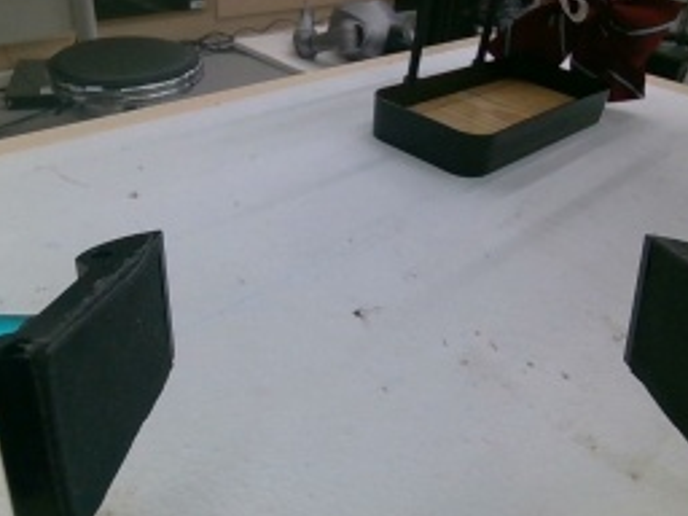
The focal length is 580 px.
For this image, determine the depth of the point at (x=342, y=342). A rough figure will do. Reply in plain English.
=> Somewhere near 242 millimeters.
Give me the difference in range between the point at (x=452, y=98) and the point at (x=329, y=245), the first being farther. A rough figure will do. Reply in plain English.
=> By about 170 millimeters.
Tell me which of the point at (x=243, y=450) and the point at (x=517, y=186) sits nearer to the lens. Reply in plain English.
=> The point at (x=243, y=450) is closer.
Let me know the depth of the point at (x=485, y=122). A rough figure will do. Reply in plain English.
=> Its depth is about 432 millimeters.
